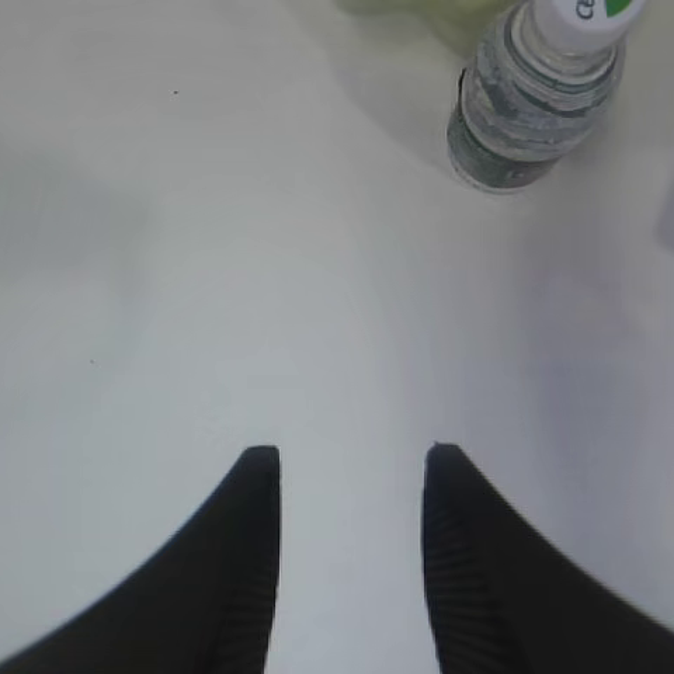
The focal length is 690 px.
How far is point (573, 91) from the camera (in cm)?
25.1
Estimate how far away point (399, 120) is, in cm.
39.2
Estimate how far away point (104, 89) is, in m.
0.406
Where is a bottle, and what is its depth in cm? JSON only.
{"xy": [532, 91], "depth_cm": 25.5}
